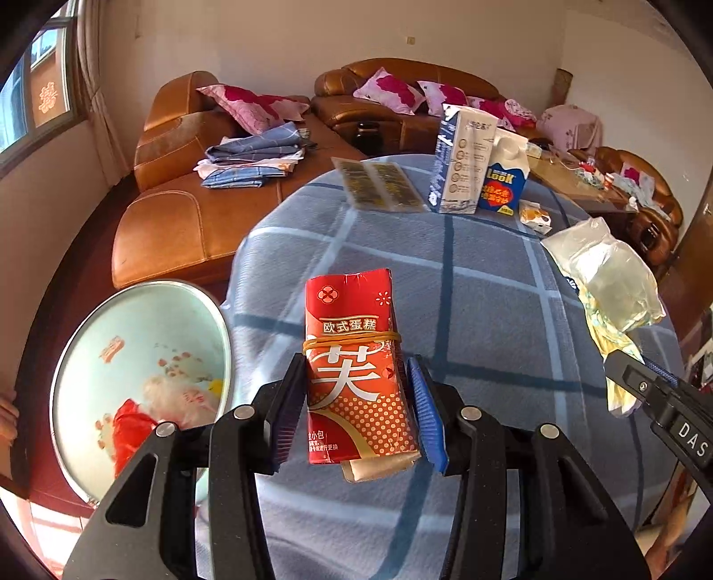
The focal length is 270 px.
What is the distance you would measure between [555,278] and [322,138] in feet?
3.892

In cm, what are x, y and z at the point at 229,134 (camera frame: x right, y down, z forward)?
(-59.4, -73.7, 102.9)

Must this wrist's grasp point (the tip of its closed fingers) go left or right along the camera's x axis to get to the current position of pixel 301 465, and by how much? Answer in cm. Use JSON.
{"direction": "left", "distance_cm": 2.8}

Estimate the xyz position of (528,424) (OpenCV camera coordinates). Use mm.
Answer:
(117, 89, 145)

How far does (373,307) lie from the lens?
12.6 cm

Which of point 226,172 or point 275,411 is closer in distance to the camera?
point 275,411

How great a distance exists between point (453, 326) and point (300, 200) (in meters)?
0.207

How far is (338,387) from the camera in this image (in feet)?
0.344

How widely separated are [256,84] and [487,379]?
2661mm

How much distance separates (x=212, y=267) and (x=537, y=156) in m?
1.694

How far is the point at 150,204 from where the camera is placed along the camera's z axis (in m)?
0.723

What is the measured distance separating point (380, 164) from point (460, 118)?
159mm

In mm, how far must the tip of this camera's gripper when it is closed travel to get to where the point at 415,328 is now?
79

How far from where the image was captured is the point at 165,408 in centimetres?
21.8

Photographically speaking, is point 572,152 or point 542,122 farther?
point 542,122

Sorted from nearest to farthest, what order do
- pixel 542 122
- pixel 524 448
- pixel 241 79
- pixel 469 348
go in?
1. pixel 524 448
2. pixel 469 348
3. pixel 241 79
4. pixel 542 122

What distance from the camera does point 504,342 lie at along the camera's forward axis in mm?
191

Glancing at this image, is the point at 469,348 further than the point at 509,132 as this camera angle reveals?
No

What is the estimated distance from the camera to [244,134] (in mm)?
1132

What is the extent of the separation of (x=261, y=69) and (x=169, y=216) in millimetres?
1975

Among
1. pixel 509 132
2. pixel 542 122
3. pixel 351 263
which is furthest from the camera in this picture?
pixel 542 122

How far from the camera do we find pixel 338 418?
9.8 cm

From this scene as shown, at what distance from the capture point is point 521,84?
219.1 cm

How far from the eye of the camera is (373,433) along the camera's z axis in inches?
3.68

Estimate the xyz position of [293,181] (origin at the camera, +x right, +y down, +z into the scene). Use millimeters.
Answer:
(-199, -353, 808)

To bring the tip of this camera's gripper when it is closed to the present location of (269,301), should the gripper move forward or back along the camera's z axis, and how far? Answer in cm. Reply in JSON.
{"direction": "forward", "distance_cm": 6.5}

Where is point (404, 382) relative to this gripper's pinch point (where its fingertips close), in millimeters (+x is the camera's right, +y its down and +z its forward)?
(20, 2, -21)
